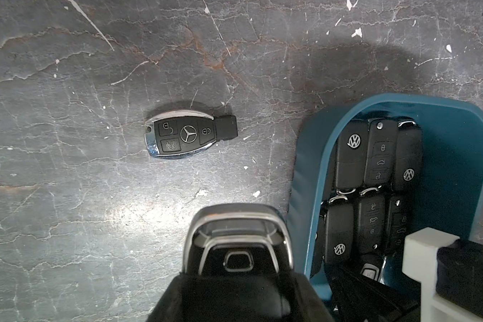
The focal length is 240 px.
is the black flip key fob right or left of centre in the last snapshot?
right
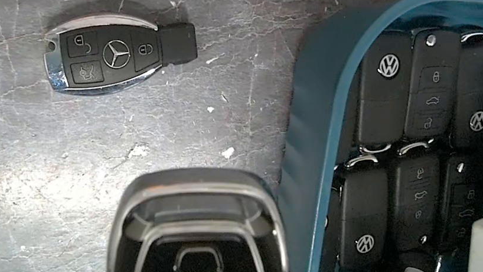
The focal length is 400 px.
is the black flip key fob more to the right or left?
right
